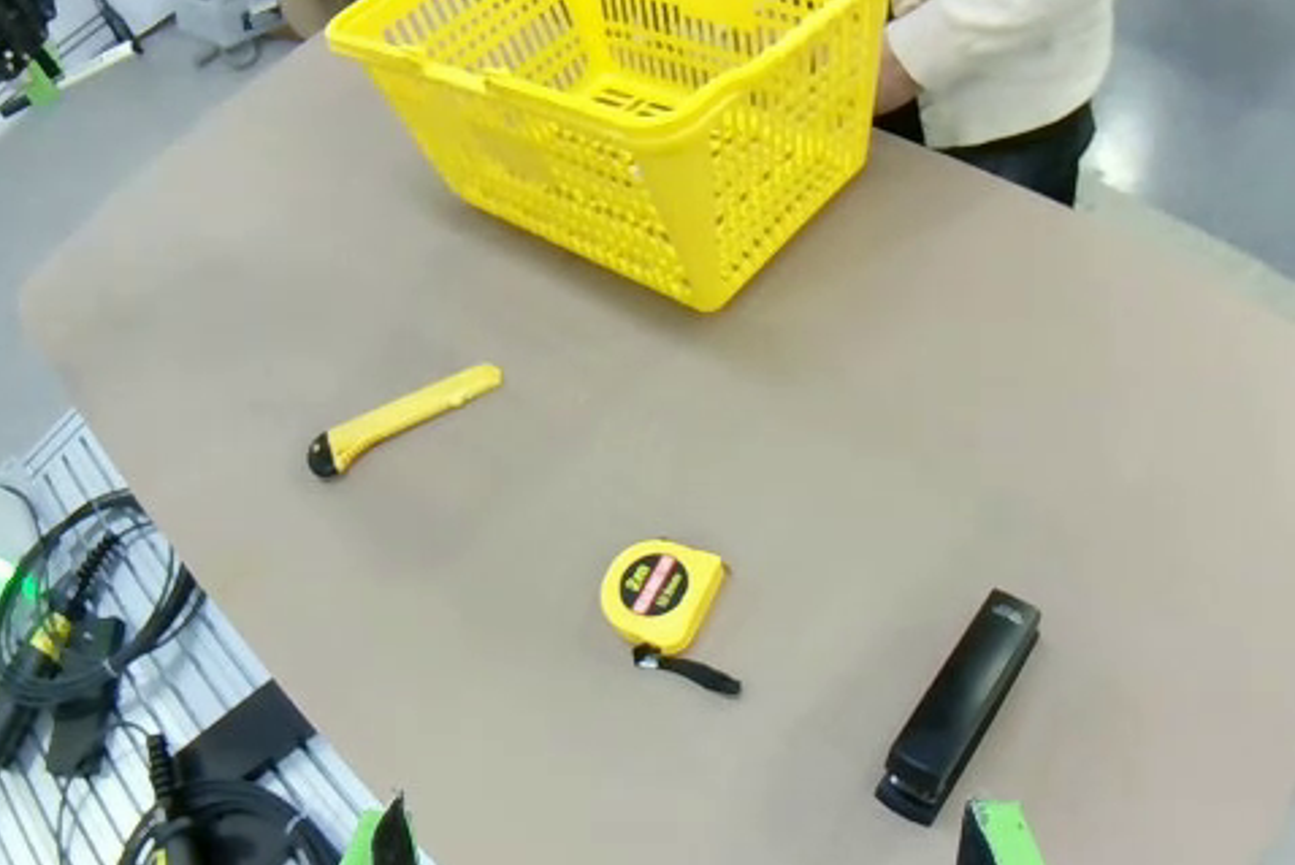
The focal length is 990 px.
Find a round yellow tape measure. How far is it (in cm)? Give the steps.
Position in the image: (662, 584)
Endpoints: (657, 542), (675, 671)
Size in the image = √((675 - 657)² + (671 - 542)²) = 130 px
Real size ≈ 7.2 cm
Distance from the camera = focal length · real size / size in the image = 990 · 7.2 / 130 = 54.8 cm
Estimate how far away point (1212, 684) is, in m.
0.460
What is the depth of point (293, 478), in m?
0.655
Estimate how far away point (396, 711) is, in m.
0.546
